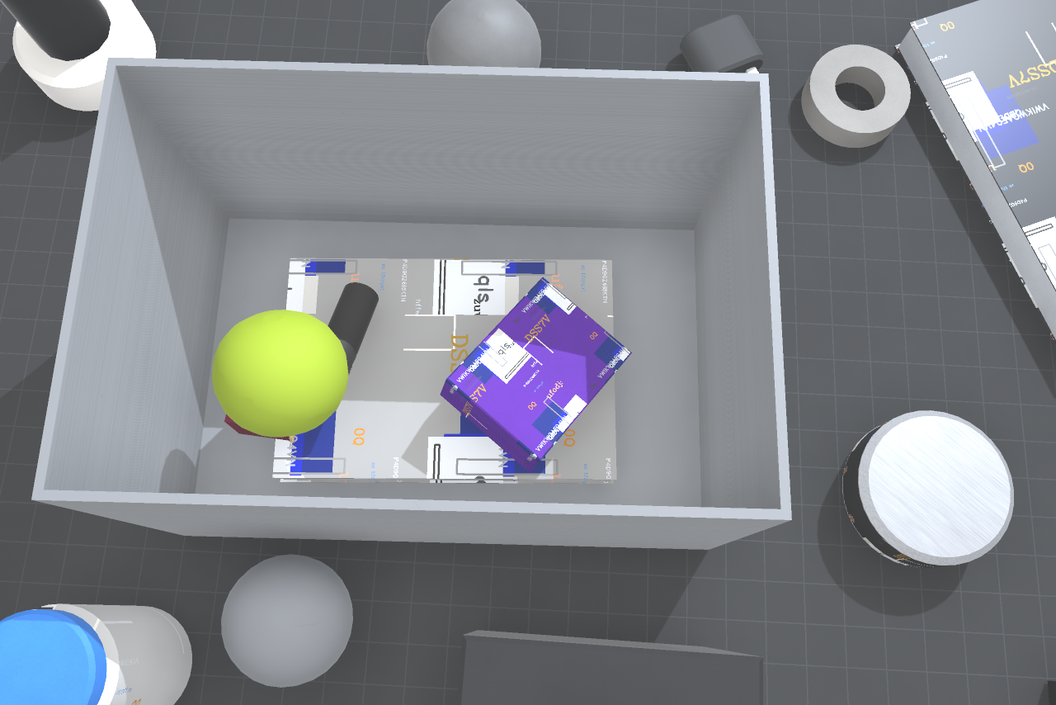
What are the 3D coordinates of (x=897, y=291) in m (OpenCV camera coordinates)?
(0.228, -0.038, 0.569)

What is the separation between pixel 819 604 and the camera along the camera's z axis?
0.52m

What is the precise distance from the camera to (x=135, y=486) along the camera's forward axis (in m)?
0.45

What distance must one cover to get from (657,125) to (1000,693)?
0.36 m

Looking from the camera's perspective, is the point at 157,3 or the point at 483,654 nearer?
the point at 483,654

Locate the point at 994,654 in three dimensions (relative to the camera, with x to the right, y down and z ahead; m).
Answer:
(0.259, 0.167, 0.510)

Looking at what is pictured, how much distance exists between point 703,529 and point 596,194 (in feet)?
0.70

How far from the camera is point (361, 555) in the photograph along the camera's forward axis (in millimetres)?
524

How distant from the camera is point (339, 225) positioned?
1.890 feet

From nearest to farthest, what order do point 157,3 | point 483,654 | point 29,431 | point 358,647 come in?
point 483,654 < point 358,647 < point 29,431 < point 157,3

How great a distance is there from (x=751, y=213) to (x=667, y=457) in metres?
0.17

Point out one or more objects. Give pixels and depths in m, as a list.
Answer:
- can (928,490): 0.500 m

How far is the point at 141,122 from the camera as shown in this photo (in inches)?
17.54

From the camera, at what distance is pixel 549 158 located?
19.34 inches

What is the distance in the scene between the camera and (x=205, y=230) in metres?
0.54

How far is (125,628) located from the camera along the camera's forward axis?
43.5cm

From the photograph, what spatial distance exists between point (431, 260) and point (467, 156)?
0.268 feet

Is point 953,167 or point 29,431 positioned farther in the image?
point 953,167
